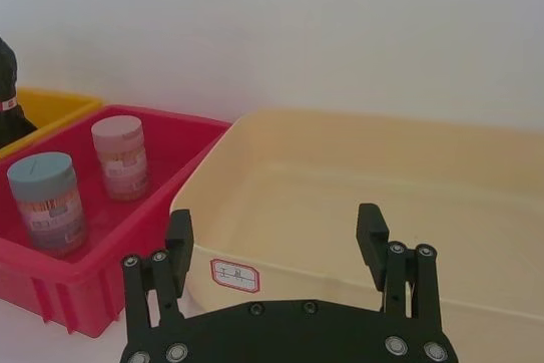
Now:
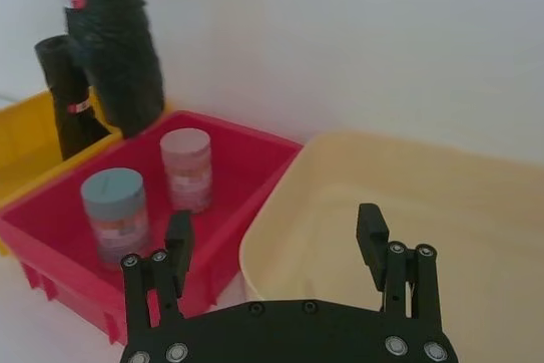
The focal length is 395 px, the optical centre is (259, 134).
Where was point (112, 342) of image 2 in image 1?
[46, 320]
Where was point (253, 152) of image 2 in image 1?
[187, 136]
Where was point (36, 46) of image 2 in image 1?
out of view
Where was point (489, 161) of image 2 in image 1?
[402, 122]
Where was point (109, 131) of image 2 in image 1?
[37, 127]
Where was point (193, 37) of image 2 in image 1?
[121, 31]
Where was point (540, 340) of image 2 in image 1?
[452, 267]
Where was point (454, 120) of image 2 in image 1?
[367, 87]
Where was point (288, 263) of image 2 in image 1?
[225, 232]
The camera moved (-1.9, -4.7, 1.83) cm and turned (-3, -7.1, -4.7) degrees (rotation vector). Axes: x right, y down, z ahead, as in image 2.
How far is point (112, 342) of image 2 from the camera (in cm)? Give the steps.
Same point in image 1: (46, 320)
Lens distortion: small
Without the rotation = (46, 320) rotated by (3, 7.1, 4.7) degrees = (97, 271)
Parallax in y = 271 - 342 = -71 px
Pixels from centre = 271 - 134 = 137 px
Depth = (focal length * move down - pixels from centre * move ahead) / parallax = (395 * (-4.7) - 137 * 1.83) / (-71) = (-1856.5 - 250.71) / (-71) = -2107.21 / (-71) = 29.7 cm
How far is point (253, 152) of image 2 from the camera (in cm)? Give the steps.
Same point in image 1: (187, 136)
Lens distortion: small
Without the rotation = (187, 136) rotated by (3, 7.1, 4.7) degrees = (238, 112)
Parallax in y = 112 - 152 = -40 px
Pixels from centre = 112 - 134 = -22 px
Depth = (focal length * move down - pixels from centre * move ahead) / parallax = (395 * (-4.7) - (-22) * 1.83) / (-40) = (-1856.5 - (-40.26)) / (-40) = -1816.24 / (-40) = 45.4 cm
